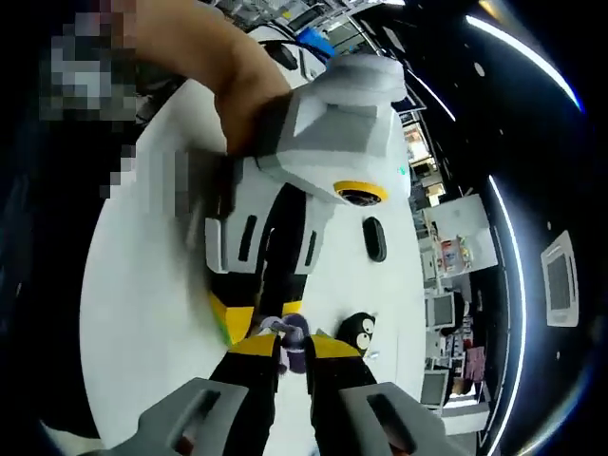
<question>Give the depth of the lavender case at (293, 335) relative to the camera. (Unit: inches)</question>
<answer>4.6 inches</answer>
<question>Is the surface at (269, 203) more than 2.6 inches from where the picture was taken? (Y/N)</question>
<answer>Y</answer>
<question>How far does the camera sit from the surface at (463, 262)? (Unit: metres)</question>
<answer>2.731 metres</answer>
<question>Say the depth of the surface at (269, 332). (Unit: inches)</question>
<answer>4.6 inches</answer>
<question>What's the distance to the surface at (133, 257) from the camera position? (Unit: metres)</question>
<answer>0.098 metres</answer>
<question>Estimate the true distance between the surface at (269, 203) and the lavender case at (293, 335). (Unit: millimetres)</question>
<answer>83 millimetres</answer>
